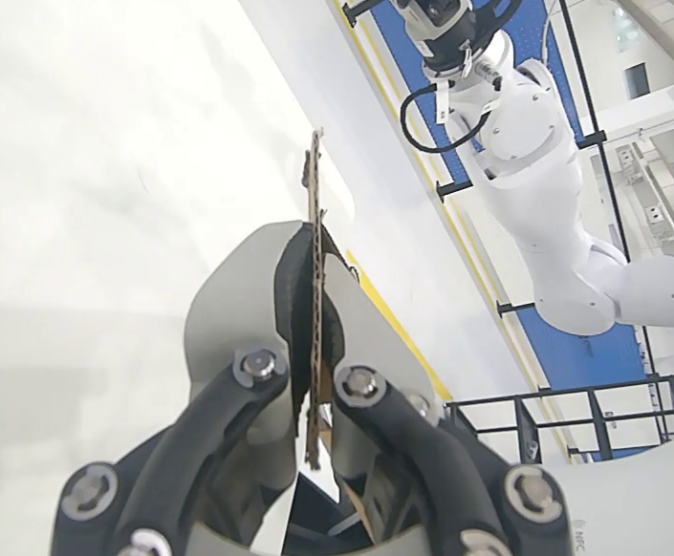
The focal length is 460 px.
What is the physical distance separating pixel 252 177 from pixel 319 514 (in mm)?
673

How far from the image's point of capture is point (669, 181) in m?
5.151

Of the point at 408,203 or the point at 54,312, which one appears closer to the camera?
the point at 54,312

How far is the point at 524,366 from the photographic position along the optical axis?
4402 millimetres

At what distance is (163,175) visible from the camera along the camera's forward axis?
401 millimetres

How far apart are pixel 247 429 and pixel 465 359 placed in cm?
324.3

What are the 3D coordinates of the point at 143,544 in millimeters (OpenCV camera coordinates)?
(-26, 35, 59)

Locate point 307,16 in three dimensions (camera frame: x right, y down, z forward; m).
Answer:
(-0.153, -1.368, 2.323)

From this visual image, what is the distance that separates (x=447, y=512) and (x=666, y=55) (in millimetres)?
6644

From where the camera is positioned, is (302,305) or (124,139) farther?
(124,139)

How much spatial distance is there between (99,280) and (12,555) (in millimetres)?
173

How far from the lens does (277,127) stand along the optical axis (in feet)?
1.957

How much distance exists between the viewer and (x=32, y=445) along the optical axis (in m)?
0.258

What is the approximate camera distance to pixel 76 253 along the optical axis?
0.310m

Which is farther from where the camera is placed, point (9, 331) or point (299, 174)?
point (299, 174)

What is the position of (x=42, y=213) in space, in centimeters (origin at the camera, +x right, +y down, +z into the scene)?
(-19.7, -4.3, 29.3)

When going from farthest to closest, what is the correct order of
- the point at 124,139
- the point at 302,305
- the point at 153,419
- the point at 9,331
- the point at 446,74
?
the point at 446,74 > the point at 124,139 > the point at 153,419 > the point at 9,331 > the point at 302,305

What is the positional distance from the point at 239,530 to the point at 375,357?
0.042 m

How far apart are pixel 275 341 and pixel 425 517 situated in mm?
43

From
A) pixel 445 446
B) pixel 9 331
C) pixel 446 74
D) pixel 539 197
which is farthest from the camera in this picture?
pixel 539 197

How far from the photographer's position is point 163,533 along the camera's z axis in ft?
0.202

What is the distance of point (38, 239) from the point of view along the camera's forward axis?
0.287 meters

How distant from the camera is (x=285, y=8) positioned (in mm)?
2129
